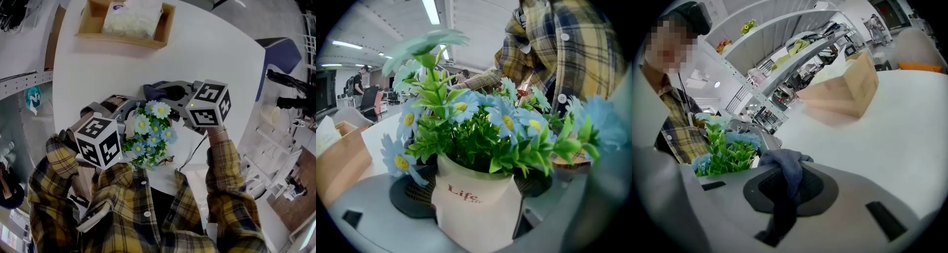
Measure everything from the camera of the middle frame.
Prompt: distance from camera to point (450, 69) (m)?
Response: 3.651m.

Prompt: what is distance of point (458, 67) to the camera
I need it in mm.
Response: 3684mm.

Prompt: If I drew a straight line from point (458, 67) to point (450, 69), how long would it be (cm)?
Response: 50.6cm.

